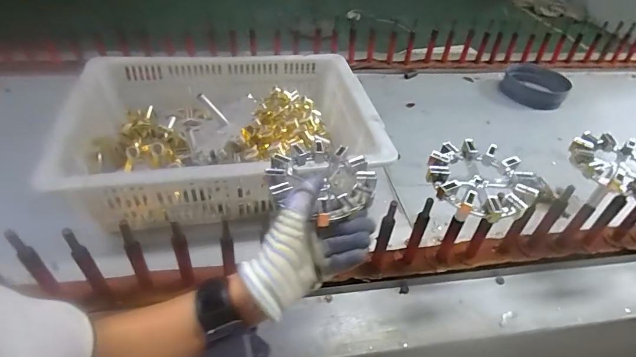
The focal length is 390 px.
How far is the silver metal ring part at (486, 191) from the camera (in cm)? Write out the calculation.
Endpoints: (425, 177), (540, 177)
True size: about 14.4 cm
Size in pixels = 540 - 425 = 115 px
Distance from the camera = focal length * true size / size in pixels = 390 * 14.4 / 115 = 48.8 cm
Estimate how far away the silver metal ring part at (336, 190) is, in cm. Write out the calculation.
Endpoints: (265, 179), (377, 179)
True size: about 12.8 cm
Size in pixels = 377 - 265 = 112 px
Distance from the camera = focal length * true size / size in pixels = 390 * 12.8 / 112 = 44.6 cm
